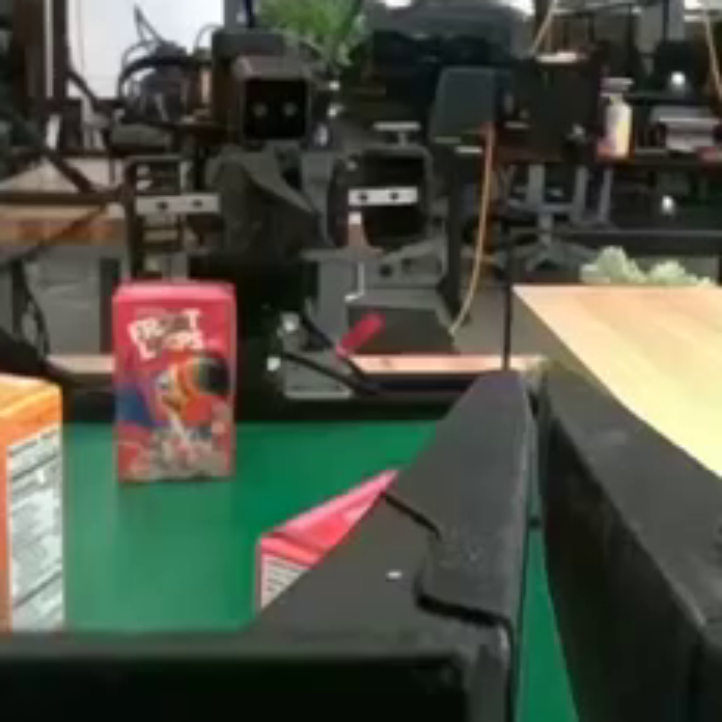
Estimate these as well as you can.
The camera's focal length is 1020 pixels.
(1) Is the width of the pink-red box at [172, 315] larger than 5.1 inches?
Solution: no
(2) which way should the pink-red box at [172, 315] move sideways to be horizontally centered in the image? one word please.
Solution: right
